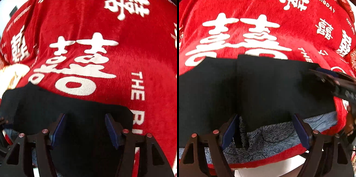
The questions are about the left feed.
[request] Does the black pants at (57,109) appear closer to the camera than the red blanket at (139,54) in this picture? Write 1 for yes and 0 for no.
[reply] 1
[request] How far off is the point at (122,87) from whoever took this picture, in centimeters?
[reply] 18.6 centimeters
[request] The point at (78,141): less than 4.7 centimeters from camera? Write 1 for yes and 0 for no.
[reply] 0
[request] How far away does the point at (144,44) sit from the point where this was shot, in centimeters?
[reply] 24.9 centimeters
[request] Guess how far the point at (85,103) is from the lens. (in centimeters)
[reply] 15.0 centimeters
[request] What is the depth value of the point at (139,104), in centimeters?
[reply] 15.2 centimeters
